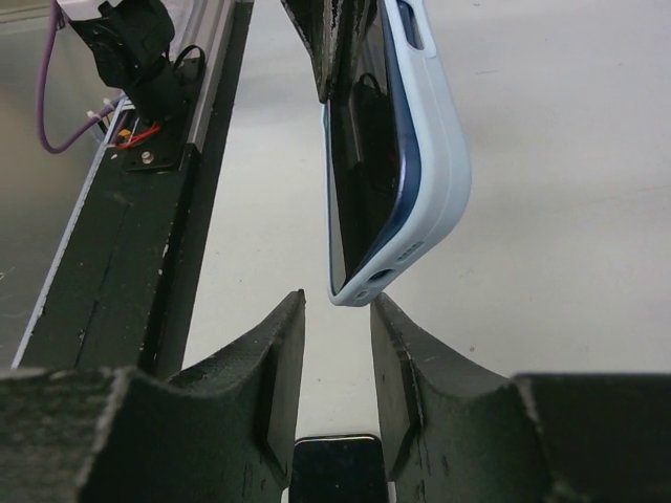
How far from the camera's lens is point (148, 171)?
1.535ft

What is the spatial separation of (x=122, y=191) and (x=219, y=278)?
175 millimetres

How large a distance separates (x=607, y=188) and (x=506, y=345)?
0.614ft

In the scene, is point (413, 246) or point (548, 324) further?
point (548, 324)

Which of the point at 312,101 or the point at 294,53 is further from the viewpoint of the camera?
the point at 294,53

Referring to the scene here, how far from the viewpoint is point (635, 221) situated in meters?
0.358

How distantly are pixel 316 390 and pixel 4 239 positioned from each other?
0.402 metres

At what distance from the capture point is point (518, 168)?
404 mm

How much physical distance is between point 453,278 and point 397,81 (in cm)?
28.6

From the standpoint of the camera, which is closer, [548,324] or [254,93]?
[548,324]

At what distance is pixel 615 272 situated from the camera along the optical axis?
13.30 inches

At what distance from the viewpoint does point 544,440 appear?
0.031 m

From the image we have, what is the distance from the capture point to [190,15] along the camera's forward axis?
0.632m

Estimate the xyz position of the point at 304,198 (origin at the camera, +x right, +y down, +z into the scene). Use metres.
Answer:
(-0.037, -0.057, 0.424)

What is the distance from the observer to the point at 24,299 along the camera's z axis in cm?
41.3

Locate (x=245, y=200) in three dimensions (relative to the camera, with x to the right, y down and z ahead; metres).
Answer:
(-0.100, -0.056, 0.434)

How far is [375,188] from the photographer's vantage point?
10.6 cm
